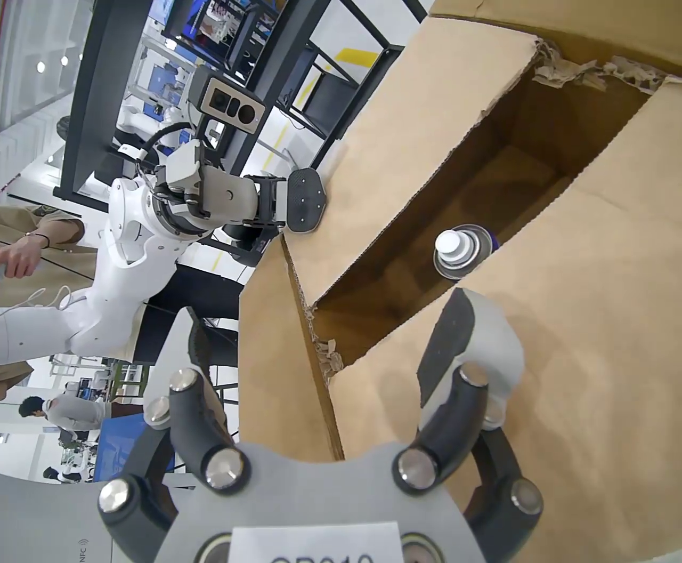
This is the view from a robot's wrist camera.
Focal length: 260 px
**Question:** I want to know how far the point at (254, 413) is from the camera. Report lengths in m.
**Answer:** 0.237 meters

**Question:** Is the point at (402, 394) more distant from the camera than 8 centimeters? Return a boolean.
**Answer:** true

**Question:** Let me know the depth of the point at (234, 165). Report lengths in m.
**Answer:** 0.631 meters

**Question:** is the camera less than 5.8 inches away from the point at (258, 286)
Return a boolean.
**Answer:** false

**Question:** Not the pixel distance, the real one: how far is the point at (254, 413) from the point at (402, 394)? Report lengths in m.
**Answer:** 0.156 meters

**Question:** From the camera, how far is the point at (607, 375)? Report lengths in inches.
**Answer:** 3.1 inches

